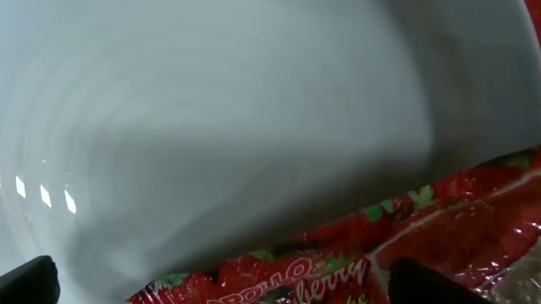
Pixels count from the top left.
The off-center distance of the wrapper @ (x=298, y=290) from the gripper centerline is 0.8 in to the right.
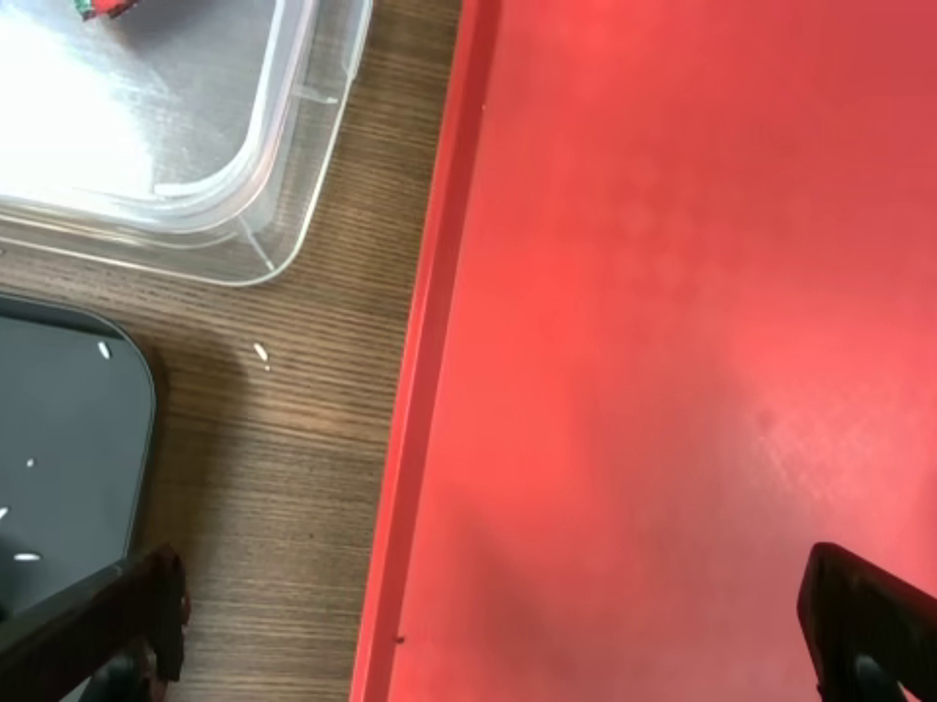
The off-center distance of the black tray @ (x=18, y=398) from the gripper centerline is 6.0 in to the left.
